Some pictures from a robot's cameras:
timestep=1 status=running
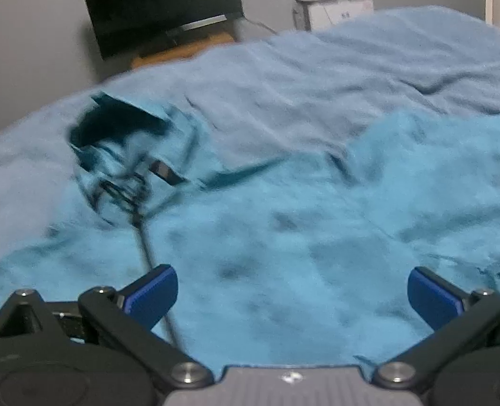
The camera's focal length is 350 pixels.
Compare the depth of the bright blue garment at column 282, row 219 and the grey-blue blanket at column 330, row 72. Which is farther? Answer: grey-blue blanket
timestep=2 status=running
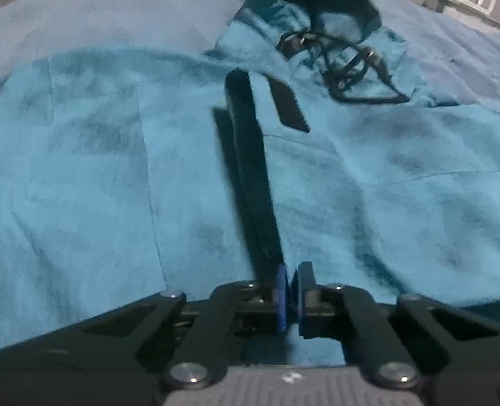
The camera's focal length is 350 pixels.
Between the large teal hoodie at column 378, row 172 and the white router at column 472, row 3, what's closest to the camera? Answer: large teal hoodie
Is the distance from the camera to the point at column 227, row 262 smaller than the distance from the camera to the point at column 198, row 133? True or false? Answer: True
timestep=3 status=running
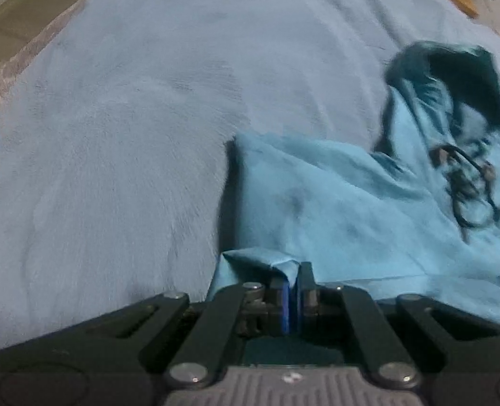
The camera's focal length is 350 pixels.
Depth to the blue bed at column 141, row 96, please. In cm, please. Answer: 34.4
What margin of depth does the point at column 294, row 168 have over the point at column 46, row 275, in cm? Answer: 9.2
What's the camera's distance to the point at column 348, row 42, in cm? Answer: 50.9
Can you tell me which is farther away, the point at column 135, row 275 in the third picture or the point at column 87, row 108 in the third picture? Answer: point at column 87, row 108 in the third picture
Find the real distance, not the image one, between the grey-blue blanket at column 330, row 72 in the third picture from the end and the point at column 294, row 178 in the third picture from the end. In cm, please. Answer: 38.3
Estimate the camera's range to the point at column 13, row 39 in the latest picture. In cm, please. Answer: 106.8
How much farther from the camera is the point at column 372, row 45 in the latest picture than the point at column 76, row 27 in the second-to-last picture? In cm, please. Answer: 16.2
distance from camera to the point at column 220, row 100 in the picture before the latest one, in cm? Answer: 27.8
